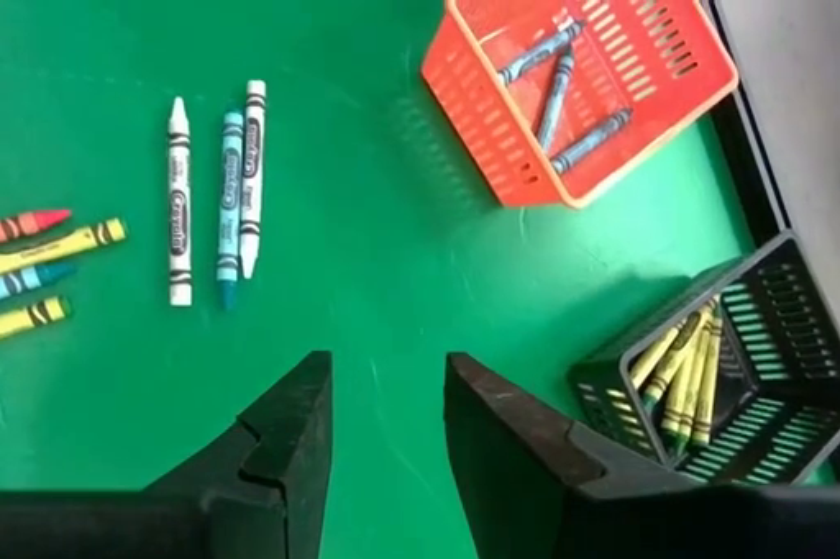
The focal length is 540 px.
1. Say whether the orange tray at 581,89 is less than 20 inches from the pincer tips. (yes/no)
Yes.
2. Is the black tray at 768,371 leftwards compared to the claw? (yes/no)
No.
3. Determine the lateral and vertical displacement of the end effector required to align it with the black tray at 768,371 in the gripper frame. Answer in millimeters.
right by 251; down by 107
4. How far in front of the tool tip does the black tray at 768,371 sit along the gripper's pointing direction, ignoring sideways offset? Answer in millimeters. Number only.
197
